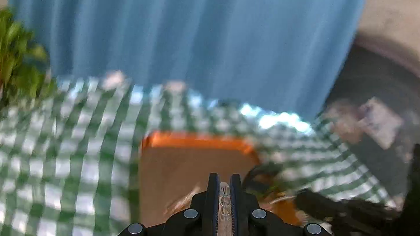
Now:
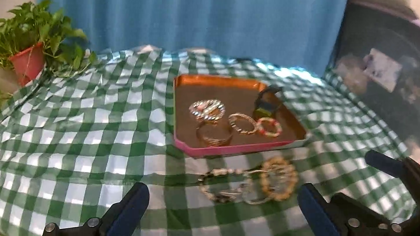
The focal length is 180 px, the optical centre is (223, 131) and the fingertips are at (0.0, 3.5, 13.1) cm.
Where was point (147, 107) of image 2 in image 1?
[106, 192]
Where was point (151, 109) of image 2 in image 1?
[111, 195]
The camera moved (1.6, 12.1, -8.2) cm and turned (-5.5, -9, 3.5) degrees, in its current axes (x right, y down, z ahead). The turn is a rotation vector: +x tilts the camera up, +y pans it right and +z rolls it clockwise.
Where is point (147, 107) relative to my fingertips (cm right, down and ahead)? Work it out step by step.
In image 1: (106, 192)
Lens distortion: too large to triangulate
Depth by eye ≈ 31.7 cm
Right of the camera ≈ -14.3 cm
Down from the camera ≈ -4.6 cm
From the fingertips = (right, down, depth) - fingertips = (-14.3, -4.6, 31.7) - (0.0, 3.5, 13.1) = (-14.3, -8.1, 18.6) cm
Between the fingers? no
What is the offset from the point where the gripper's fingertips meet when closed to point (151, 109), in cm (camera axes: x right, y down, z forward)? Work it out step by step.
In image 1: (111, 195)
Lens distortion: too large to triangulate
Depth by eye ≈ 31.5 cm
Right of the camera ≈ -13.4 cm
Down from the camera ≈ -4.1 cm
From the fingertips = (right, down, depth) - fingertips = (-13.4, -4.1, 31.5) - (0.0, 3.5, 13.1) = (-13.4, -7.6, 18.4) cm
Between the fingers? no
